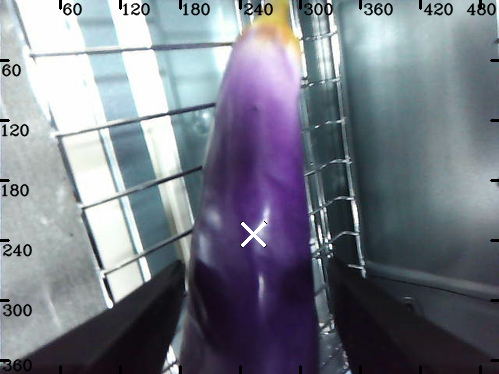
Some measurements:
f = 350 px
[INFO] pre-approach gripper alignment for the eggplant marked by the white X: left 0.2 centimetres / up 1.7 centimetres
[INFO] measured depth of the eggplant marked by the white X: 11.3 centimetres
